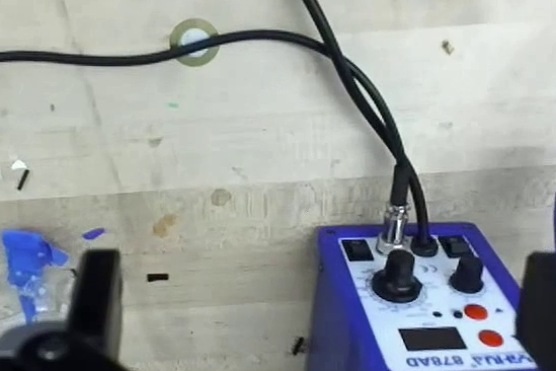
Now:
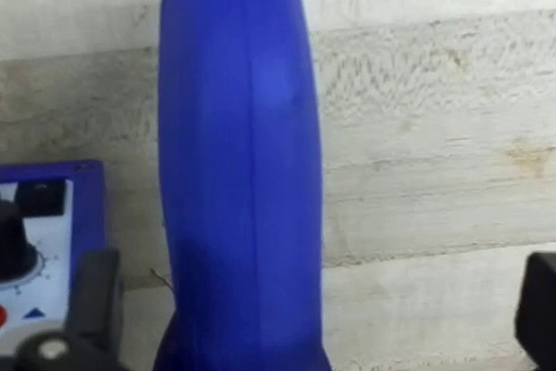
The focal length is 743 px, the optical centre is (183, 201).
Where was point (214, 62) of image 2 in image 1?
out of view
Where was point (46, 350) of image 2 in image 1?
on the gripper
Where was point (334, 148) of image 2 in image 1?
out of view
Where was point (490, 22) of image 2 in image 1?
out of view
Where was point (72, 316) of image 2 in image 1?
on the gripper
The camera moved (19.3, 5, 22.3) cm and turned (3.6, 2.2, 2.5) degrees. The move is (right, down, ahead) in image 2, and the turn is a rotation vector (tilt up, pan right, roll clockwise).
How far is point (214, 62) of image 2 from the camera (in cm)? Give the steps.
In image 1: out of view, so can't triangulate
Depth ≈ 15.7 cm
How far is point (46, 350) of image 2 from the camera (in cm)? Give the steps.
In image 1: it moves with the camera, so can't triangulate
Depth ≈ 11.3 cm
